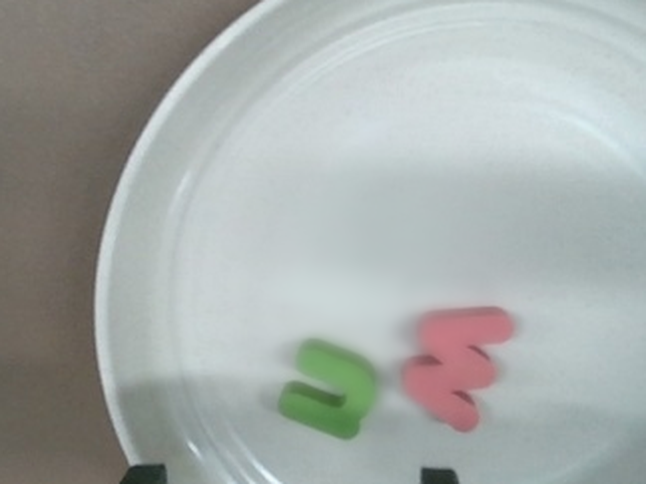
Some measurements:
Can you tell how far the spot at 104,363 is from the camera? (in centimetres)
19.7
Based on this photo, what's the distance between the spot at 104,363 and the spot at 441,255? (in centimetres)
9.2
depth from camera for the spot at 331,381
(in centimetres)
21.6
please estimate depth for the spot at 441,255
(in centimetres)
21.0
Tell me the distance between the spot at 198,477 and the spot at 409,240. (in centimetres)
8.8
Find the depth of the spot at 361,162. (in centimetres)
20.4
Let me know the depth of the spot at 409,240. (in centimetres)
20.9
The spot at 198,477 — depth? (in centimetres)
21.6
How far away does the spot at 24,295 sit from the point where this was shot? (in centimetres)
22.2
